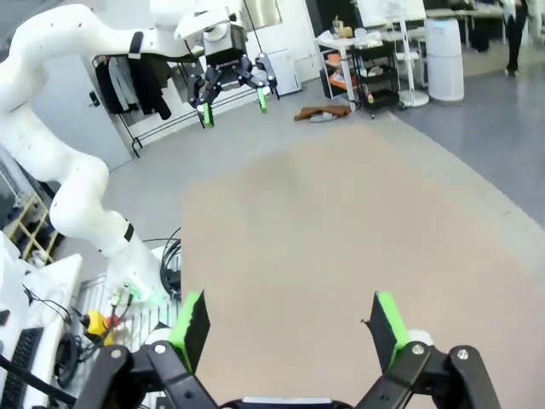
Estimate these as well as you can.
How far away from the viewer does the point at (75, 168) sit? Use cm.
61 centimeters
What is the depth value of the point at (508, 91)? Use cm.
257 centimeters
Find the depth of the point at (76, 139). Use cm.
327 centimeters
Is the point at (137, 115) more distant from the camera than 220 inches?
no
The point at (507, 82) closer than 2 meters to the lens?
no
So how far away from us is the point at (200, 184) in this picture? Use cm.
90 centimeters
